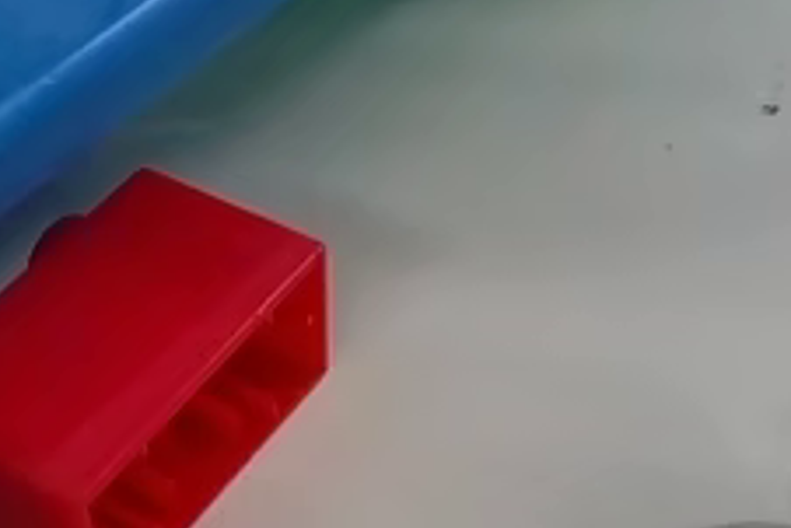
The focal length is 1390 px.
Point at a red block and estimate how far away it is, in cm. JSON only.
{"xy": [85, 414], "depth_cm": 10.3}
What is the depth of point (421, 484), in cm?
11.5
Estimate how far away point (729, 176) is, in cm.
13.7
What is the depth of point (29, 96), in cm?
9.0
